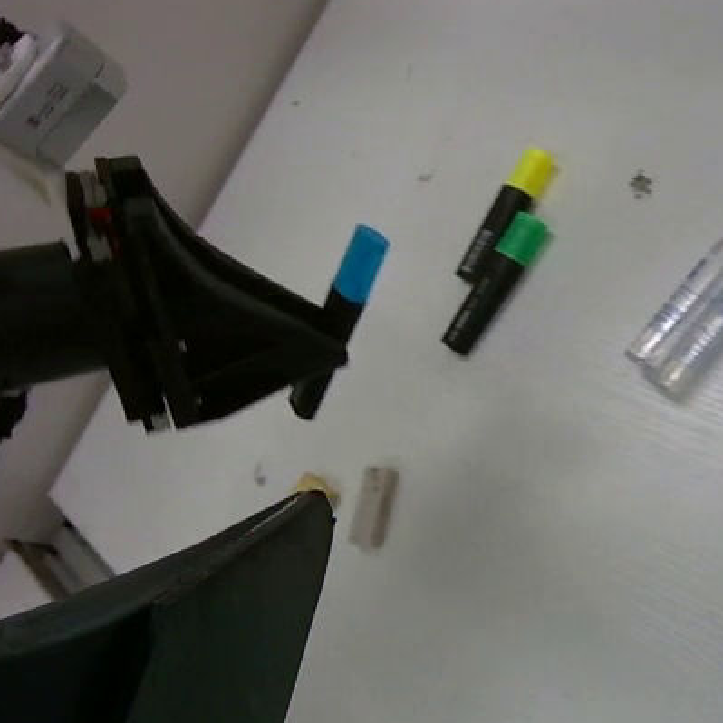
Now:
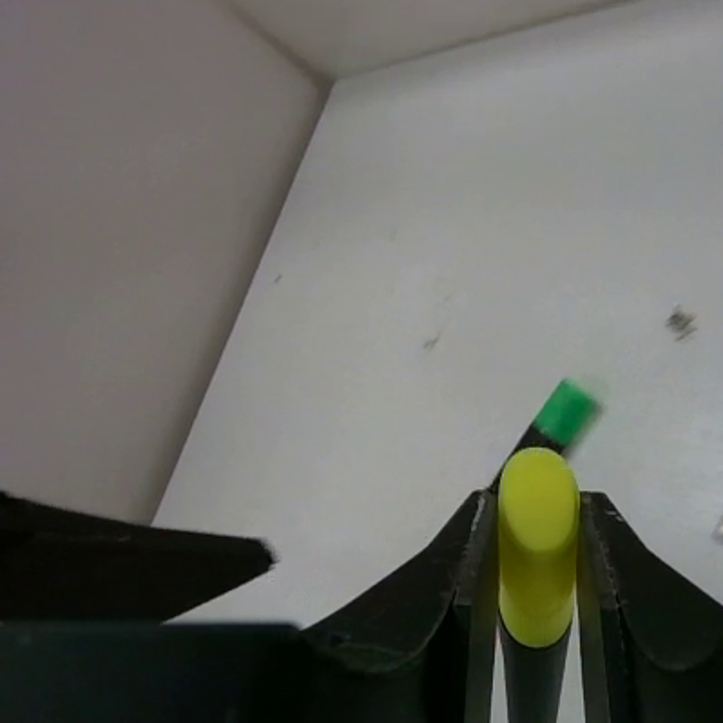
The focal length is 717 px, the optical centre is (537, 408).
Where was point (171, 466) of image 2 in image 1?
hidden
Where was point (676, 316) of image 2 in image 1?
[639, 177]
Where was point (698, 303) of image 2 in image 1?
[658, 169]
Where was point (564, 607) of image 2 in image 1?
moved
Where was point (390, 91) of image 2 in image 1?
out of view
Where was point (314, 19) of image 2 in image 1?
out of view
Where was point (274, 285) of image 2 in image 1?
[291, 109]
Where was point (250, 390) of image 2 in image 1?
[256, 203]
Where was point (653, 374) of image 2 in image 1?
[609, 224]
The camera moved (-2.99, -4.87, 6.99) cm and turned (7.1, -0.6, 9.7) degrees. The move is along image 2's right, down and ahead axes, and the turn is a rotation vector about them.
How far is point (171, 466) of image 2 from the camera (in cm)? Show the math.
Match in image 1: hidden, so can't triangulate
Depth by eye ≈ 69.7 cm
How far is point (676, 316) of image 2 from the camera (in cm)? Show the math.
Match in image 1: (639, 177)
Lens distortion: small
Without the rotation = (639, 177) rotated by (-7.1, 0.6, -9.7) degrees = (611, 257)
Disparity in x = 611 - 676 = -65 px
Pixels from centre = 611 - 537 = 74 px
Depth = (focal length · move right - pixels from centre · move ahead) / disparity = (717 · (-2.99) - 74 · 6.99) / (-65) = (-2143.83 - 517.26) / (-65) = -2661.09 / (-65) = 40.9 cm
